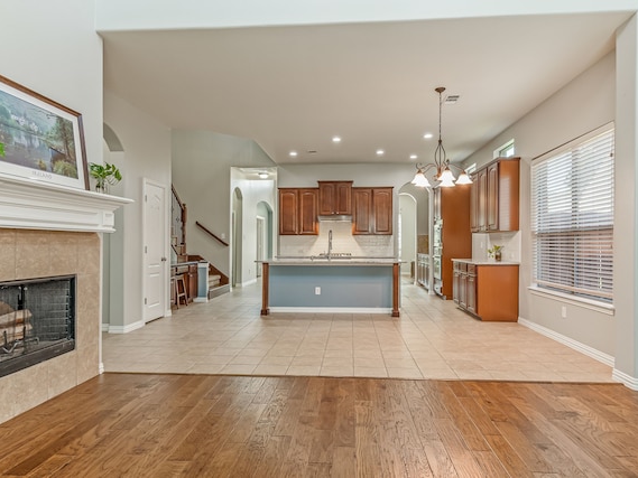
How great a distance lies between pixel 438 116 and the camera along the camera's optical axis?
5.78 m

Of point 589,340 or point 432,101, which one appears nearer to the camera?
point 589,340

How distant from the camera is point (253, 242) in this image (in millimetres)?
12391

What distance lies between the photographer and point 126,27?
11.5 feet

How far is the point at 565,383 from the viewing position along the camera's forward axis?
3365 mm

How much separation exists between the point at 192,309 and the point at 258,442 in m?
5.14

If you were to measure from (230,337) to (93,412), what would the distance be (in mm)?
2261

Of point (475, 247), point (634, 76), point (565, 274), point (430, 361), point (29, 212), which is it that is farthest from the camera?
point (475, 247)

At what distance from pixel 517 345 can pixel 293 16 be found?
4039 mm

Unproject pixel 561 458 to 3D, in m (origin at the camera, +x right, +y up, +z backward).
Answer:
(1.27, -1.16, -2.18)

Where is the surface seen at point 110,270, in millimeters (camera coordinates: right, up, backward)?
(-2636, -397, -5269)

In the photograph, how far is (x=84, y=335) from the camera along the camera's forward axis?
339 cm

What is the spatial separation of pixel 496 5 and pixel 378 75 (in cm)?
133

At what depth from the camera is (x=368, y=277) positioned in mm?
6618

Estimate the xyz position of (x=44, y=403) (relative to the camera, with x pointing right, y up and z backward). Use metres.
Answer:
(-1.91, -1.15, -2.91)

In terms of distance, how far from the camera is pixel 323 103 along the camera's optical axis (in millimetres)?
5242

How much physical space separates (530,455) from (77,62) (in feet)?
13.8

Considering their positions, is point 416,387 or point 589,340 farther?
point 589,340

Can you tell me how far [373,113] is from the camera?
5645mm

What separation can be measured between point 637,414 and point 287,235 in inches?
287

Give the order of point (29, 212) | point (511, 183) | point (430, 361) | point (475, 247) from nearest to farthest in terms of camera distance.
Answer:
point (29, 212) → point (430, 361) → point (511, 183) → point (475, 247)

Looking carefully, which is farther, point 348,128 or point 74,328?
point 348,128

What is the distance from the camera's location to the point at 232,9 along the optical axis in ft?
11.2
